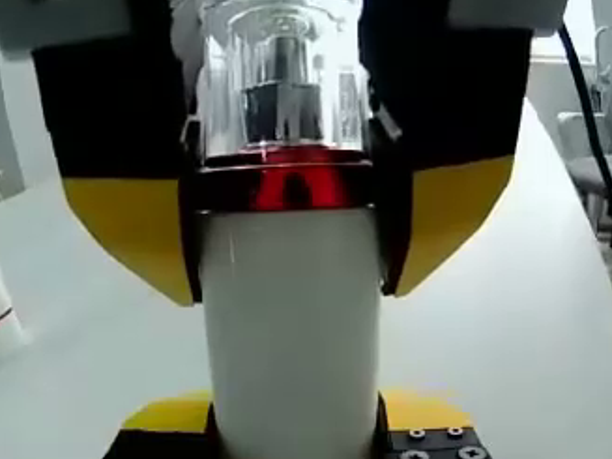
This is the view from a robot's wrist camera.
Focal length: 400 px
depth of the spot at x=17, y=66 - 190 cm
range to the desk at pixel x=100, y=356 - 23 cm
the spot at x=72, y=351 compared to the spot at x=270, y=120, nearer - The spot at x=270, y=120
